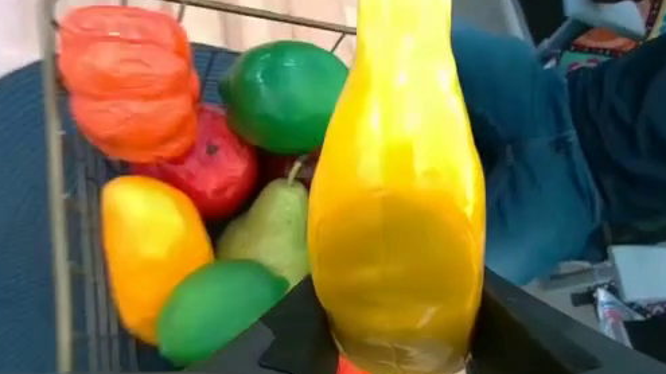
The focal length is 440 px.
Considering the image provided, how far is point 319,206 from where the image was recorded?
78 mm

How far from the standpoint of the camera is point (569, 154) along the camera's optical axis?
0.726 m

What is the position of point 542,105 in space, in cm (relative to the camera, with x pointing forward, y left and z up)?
(73.8, -36.4, 14.1)

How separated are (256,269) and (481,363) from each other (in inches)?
6.36

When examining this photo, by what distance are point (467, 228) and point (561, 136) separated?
766 millimetres

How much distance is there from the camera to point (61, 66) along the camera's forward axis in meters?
0.192

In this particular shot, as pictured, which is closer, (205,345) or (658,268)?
(205,345)

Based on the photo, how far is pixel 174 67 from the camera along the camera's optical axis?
20.4cm

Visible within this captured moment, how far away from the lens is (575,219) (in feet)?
2.348

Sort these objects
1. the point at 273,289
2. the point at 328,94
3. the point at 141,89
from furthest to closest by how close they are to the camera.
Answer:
the point at 328,94, the point at 273,289, the point at 141,89

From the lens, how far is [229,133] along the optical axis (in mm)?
271

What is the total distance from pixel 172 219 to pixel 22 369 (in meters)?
0.126

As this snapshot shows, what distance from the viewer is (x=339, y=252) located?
0.078 meters

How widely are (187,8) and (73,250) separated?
0.218 meters

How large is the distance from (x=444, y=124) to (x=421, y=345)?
0.044m

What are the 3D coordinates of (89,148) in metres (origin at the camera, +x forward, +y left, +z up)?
(0.306, 0.164, 0.026)

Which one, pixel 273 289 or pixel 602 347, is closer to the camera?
pixel 602 347

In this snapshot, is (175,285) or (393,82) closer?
(393,82)

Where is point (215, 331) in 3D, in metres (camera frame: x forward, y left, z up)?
(0.212, 0.057, -0.071)

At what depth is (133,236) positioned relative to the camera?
228 mm

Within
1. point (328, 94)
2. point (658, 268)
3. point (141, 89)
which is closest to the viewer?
point (141, 89)

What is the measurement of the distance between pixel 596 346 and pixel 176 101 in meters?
0.195

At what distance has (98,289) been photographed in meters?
0.280
